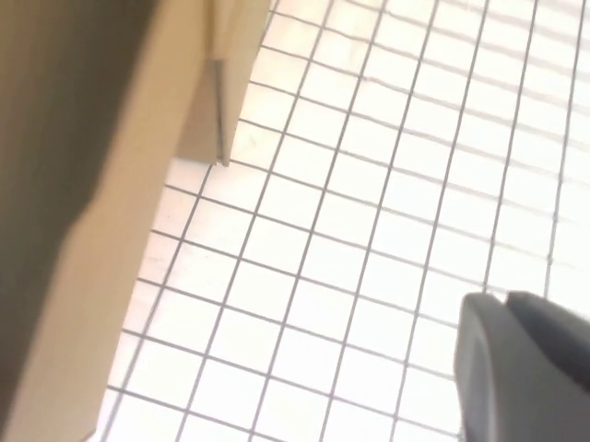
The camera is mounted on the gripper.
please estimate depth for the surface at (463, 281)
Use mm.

about 448 mm

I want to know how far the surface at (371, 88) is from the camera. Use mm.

about 511 mm

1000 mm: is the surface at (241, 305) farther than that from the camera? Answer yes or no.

no

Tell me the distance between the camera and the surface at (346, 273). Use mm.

about 445 mm

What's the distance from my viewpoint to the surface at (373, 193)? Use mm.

about 472 mm

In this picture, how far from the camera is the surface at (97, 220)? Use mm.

about 219 mm

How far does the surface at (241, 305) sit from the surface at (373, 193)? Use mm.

about 146 mm

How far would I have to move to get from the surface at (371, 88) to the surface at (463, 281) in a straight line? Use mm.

about 193 mm

